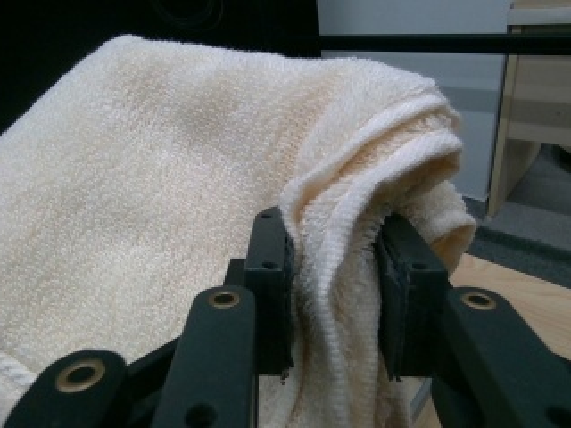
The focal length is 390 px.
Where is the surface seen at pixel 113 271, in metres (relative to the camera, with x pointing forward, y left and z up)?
(0.096, 0.042, -0.014)

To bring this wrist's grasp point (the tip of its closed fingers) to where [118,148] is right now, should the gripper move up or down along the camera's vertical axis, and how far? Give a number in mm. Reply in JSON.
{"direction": "up", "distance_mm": 25}

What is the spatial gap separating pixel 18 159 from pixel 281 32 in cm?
130.5

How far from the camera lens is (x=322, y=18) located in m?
1.296

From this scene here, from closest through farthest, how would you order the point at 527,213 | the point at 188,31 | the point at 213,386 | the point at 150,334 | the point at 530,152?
the point at 213,386, the point at 150,334, the point at 188,31, the point at 527,213, the point at 530,152

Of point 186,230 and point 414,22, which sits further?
point 414,22

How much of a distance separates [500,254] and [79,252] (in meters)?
1.399

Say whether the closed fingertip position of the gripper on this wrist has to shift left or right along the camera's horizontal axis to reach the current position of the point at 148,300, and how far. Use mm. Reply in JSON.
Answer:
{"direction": "left", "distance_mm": 44}

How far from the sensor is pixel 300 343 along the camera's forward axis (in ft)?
0.271

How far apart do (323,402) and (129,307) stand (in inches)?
1.98

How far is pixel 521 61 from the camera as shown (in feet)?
3.694

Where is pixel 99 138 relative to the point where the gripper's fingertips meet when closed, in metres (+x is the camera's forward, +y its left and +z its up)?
(0.001, 0.065, 0.028)

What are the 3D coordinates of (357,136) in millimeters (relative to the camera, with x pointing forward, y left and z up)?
(84, -16, 17)

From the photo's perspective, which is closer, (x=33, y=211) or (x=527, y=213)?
(x=33, y=211)

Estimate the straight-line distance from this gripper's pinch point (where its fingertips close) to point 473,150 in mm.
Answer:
1401

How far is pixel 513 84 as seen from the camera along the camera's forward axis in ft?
3.838

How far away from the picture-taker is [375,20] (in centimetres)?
123.2

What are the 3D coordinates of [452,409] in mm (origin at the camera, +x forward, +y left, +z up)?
(64, -28, -33)

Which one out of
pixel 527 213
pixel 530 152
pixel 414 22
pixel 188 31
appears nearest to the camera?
pixel 414 22

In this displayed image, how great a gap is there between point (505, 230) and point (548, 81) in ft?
1.675

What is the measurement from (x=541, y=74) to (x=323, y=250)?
4.409ft

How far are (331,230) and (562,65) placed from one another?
52.45 inches

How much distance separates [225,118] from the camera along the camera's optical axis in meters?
0.107

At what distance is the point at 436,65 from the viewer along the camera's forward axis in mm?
1260

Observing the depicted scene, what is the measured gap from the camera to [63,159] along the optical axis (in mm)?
111

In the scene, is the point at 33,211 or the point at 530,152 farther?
the point at 530,152

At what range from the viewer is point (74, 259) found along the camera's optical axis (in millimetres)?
97
